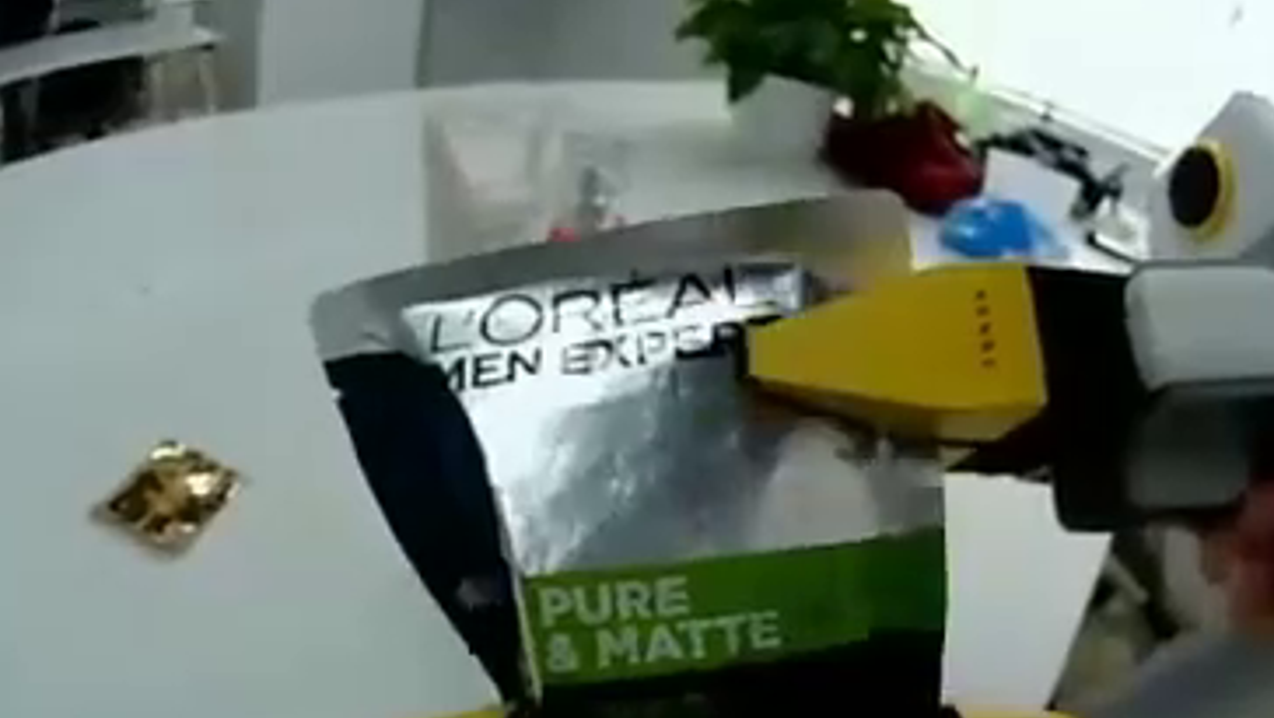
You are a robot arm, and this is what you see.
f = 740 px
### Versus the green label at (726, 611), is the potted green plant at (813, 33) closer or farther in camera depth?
farther

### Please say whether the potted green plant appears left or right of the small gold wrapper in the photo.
right

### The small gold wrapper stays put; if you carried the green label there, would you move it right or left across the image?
left

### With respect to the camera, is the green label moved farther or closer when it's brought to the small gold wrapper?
farther

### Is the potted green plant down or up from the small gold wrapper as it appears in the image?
up

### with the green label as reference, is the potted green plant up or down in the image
up

